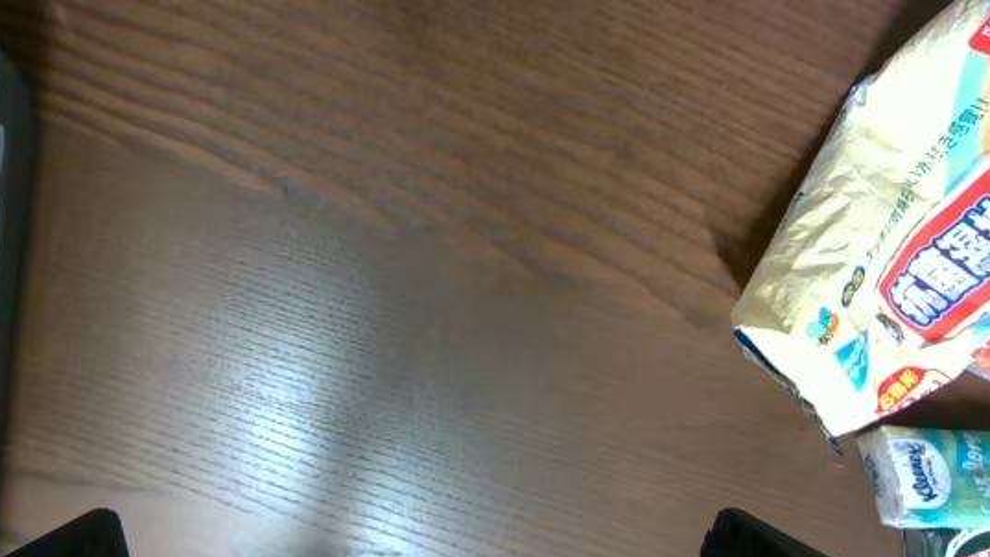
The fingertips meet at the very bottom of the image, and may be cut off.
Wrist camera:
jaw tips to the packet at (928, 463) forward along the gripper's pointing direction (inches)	7
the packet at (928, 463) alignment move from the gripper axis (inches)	right by 11 / down by 5
